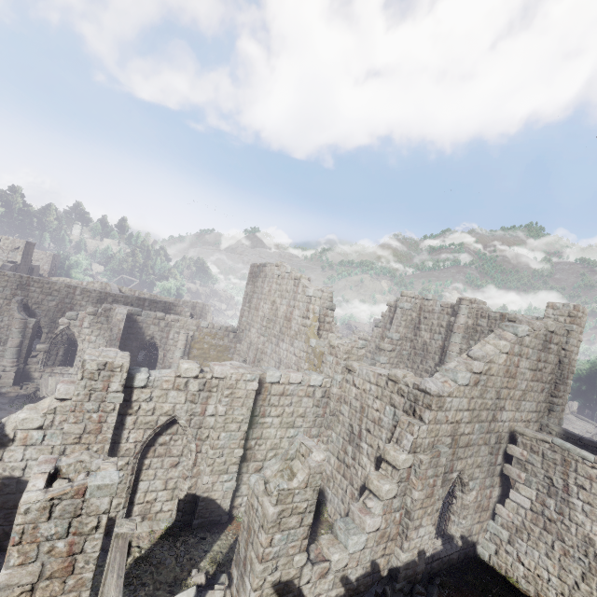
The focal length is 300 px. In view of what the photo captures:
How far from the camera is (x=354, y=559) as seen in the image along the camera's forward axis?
8898mm

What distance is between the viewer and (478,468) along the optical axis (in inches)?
479

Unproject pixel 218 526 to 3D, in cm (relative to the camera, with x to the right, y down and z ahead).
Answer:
(-309, 883, 1155)

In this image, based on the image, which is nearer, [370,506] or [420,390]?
[370,506]

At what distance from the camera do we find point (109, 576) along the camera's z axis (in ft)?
13.0

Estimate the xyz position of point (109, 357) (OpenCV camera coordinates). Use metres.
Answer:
(-6.10, 1.91, 9.63)

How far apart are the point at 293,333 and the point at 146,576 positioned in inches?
495

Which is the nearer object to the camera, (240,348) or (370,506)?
(370,506)

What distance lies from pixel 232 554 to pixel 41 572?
730 cm

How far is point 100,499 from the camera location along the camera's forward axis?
17.1ft

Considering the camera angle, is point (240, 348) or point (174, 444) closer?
point (174, 444)

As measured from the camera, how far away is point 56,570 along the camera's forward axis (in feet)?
16.4

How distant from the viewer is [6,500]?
8.74m

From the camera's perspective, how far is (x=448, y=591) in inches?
416

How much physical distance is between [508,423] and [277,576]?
11360 millimetres

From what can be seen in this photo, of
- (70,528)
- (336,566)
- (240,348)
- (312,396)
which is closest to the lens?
(70,528)

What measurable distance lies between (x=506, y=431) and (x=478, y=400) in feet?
9.85

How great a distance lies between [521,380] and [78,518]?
15.8 metres

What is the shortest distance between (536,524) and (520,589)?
251 cm

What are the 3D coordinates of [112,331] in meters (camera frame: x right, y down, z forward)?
(-12.27, 2.18, 19.69)

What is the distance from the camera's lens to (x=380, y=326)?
25.4 metres

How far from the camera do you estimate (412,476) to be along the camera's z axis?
9820 mm

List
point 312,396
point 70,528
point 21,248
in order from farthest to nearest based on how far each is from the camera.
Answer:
point 21,248 > point 312,396 > point 70,528
